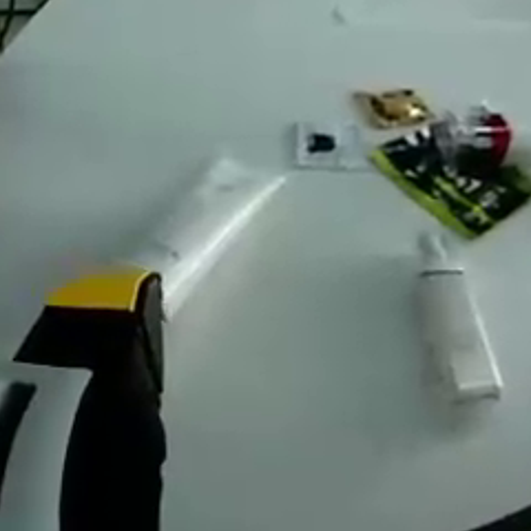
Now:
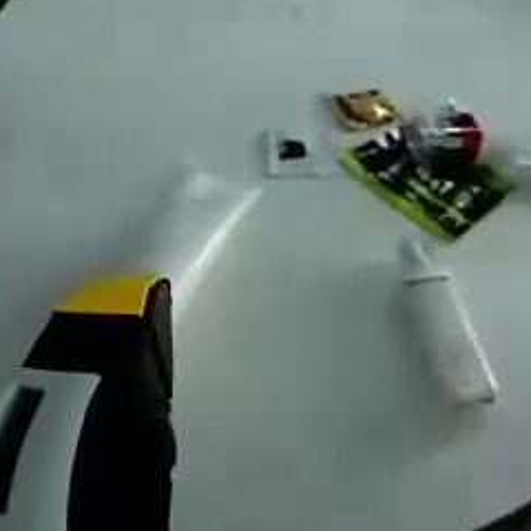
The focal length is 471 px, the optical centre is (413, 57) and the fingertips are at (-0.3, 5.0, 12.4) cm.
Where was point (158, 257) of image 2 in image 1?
[175, 239]
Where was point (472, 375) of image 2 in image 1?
[476, 370]
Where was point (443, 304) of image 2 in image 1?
[454, 298]
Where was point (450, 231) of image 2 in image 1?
[473, 229]
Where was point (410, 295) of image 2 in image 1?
[423, 288]
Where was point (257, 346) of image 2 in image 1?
[265, 332]
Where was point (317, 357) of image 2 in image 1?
[324, 346]
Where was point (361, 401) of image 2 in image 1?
[363, 393]
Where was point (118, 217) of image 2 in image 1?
[142, 199]
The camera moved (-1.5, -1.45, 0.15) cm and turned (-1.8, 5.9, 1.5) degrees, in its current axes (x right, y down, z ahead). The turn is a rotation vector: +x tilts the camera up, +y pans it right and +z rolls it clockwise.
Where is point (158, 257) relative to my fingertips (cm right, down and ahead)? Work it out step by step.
Same point in image 1: (175, 239)
Lens distortion: too large to triangulate
Estimated depth ~ 24.7 cm
Right of the camera ~ -16.2 cm
Down from the camera ~ 12.7 cm
From the fingertips = (right, down, depth) - fingertips = (-16.2, 12.7, 24.7) - (-0.3, 5.0, 12.4) = (-15.9, 7.7, 12.3) cm
Would the fingertips close on that exact spot? no
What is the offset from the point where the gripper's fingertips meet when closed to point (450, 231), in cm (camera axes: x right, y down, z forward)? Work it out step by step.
Same point in image 1: (473, 229)
Lens distortion: small
With the camera's turn undone = (473, 229) rotated by (1.8, -5.9, -1.5) degrees = (428, 210)
Disparity in x = 428 - 450 = -22 px
Pixels from centre = 428 - 413 = 15 px
Depth = (focal length * move right - pixels from centre * move ahead) / disparity = (471 * (-1.5) - 15 * 0.15) / (-22) = (-706.5 - 2.25) / (-22) = -708.75 / (-22) = 32.2 cm
Right of the camera ~ 2.7 cm
Down from the camera ~ 12.5 cm
From the fingertips = (right, down, depth) - fingertips = (2.7, 12.5, 32.2) - (-0.3, 5.0, 12.4) = (3.0, 7.5, 19.8) cm
Would the fingertips close on that exact spot? no
